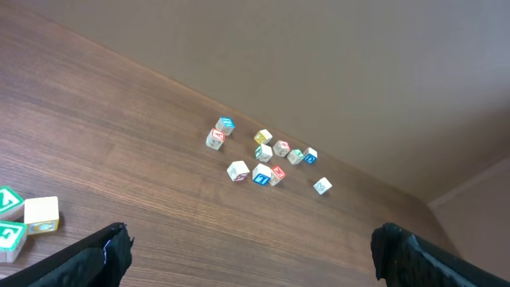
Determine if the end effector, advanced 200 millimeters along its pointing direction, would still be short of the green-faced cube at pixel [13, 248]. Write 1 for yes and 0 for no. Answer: 0
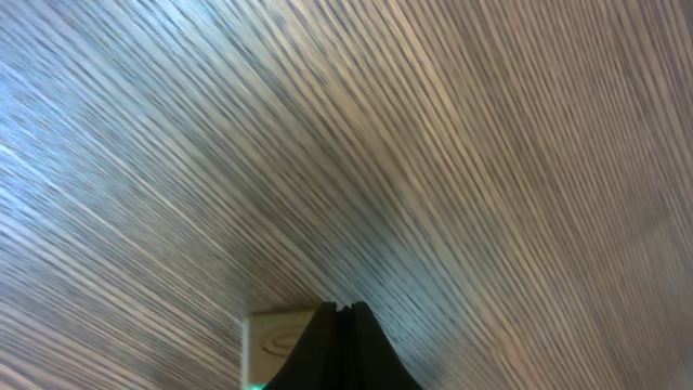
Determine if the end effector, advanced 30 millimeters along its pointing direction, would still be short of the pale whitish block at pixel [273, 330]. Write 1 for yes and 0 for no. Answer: 0
